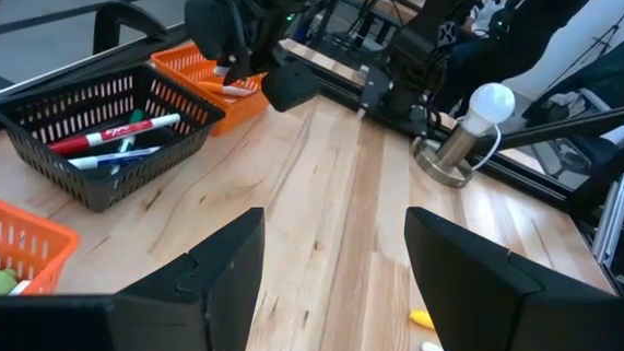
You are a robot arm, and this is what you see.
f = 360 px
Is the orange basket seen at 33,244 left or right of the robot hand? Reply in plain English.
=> In the photo, the orange basket seen at 33,244 is found to the left of the gripper.
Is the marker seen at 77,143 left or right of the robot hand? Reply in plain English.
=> In the photo, the marker seen at 77,143 is found to the left of the gripper.
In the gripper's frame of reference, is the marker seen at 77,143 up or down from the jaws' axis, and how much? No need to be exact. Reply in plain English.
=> For the arm to point straight at the marker seen at 77,143, its up/down shift in the end effector's frame is 3 centimetres down.
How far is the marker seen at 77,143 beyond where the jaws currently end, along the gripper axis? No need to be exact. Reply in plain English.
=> The gripper's remaining advance to be level with the marker seen at 77,143 is 20 centimetres.
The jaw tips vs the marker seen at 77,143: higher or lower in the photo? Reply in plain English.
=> In the photo, the jaw tips appear lower than the marker seen at 77,143.
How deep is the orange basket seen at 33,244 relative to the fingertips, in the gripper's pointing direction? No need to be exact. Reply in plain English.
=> Measured along the approach axis, the fingertips are short of the orange basket seen at 33,244 by 8 centimetres.
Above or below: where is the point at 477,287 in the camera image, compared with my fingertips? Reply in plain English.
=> The point at 477,287 appears below the fingertips in the camera image.
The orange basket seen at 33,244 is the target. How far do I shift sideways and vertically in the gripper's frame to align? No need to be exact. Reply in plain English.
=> In the tool frame, pointing the fingers straight at the orange basket seen at 33,244 calls for a shift of 17 centimetres left and 6 centimetres down.
